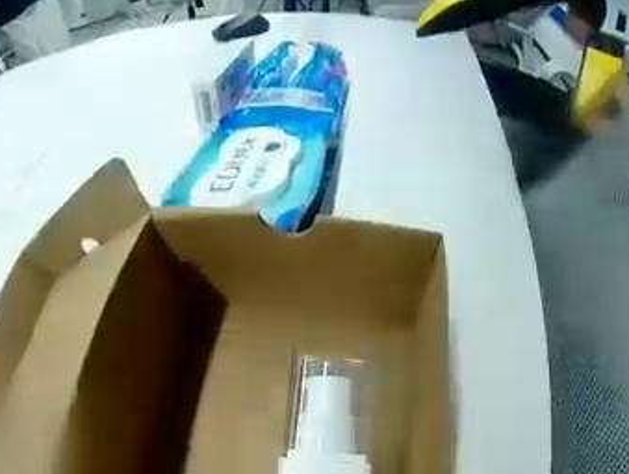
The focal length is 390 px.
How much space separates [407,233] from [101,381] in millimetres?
160

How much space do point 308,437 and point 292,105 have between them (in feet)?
1.054

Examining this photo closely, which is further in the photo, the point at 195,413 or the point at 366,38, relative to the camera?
the point at 366,38

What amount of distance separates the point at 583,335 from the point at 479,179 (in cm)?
17.1

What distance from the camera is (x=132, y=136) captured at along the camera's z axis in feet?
1.358

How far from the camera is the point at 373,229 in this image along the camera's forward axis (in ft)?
0.608

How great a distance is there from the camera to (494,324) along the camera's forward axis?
251 mm

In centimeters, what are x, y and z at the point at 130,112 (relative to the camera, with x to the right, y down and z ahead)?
(-23.3, -17.4, 45.4)

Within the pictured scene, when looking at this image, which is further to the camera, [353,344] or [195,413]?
[353,344]

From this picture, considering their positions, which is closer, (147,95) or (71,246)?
(71,246)

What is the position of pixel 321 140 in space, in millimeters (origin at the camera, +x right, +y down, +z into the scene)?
(6, -83, 328)

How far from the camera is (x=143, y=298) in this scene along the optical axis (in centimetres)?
19.0

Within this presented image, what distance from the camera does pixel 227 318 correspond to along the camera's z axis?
0.253m

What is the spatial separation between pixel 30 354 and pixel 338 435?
0.793ft

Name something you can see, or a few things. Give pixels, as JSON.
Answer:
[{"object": "cardboard box", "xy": [431, 333]}]

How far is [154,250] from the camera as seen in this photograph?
0.200m

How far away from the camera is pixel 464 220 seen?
1.032ft

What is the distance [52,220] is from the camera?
22.7 centimetres
